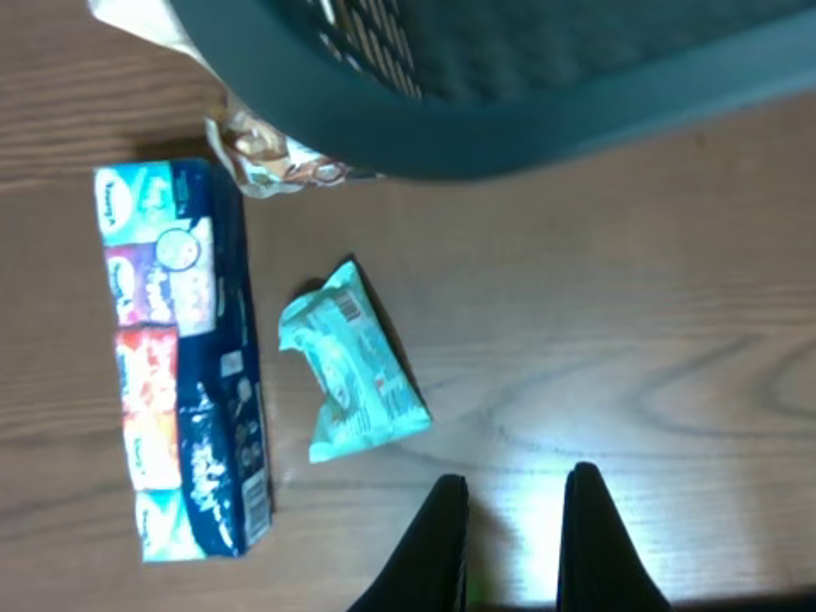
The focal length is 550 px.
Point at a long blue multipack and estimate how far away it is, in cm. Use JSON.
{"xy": [181, 368], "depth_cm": 34.9}
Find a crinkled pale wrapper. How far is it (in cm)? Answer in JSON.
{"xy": [266, 153], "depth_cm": 36.1}
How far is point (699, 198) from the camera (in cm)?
39.4
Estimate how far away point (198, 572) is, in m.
0.429
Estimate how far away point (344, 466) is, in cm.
41.7
